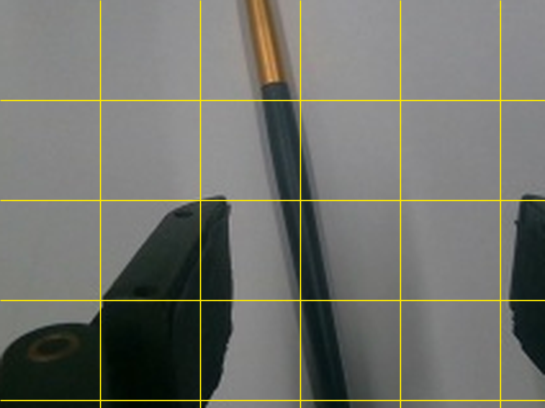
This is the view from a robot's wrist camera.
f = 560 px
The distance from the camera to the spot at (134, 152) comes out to 15.5 centimetres.
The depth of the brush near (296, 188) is 14.4 centimetres.
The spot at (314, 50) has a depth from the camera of 15.5 centimetres.
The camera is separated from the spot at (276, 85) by 14.8 centimetres.
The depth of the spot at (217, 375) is 8.6 centimetres.
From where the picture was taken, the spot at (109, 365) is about 6.8 centimetres away.
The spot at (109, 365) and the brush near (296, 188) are 8.4 centimetres apart.
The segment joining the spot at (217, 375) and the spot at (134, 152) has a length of 8.5 centimetres.
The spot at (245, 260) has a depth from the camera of 14.5 centimetres.
